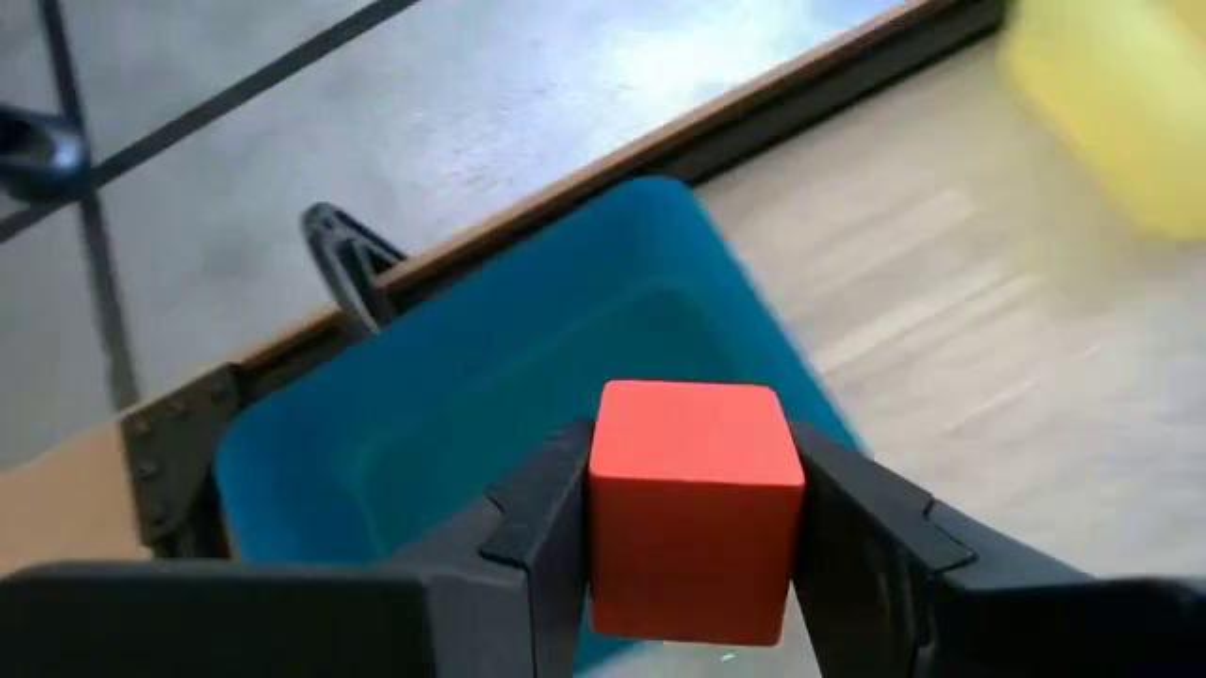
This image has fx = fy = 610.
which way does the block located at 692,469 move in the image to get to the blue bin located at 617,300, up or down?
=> up
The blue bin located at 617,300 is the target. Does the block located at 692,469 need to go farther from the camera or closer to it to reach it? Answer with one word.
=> farther
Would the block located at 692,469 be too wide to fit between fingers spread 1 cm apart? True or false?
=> True.
